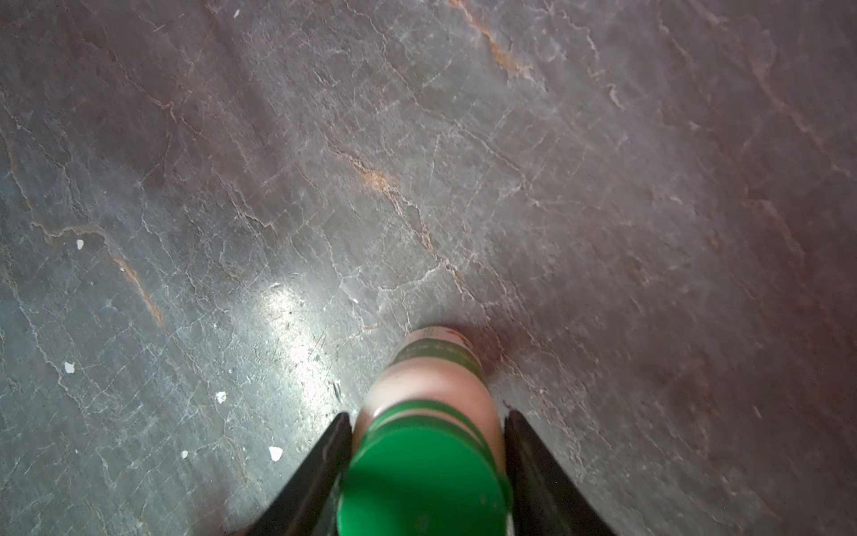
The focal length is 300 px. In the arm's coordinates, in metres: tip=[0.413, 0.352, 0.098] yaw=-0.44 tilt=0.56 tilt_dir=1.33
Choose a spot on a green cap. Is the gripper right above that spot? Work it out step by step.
Green cap: pixel (422, 478)
Spot straight below the gripper: (420, 432)
Error right in the image ≈ 0.003 m
Error up in the image ≈ 0.000 m
Image right, in the arm's axes = (cos(yaw), sin(yaw)) = (cos(-0.44), sin(-0.44)) = (0.905, -0.426)
Image up, in the arm's axes = (-sin(yaw), cos(yaw)) = (0.426, 0.905)
Move = error right × image right + error up × image up = 0.003 × (0.905, -0.426) + 0.000 × (0.426, 0.905) = (0.003, -0.001) m
New position = tip + move = (0.413, 0.352) + (0.003, -0.001) = (0.416, 0.351) m
Distance to move = √(0.003² + (-0.001)²) = 0.003 m
Lined up (within 0.02 m)? 0.003 < 0.02, so yes
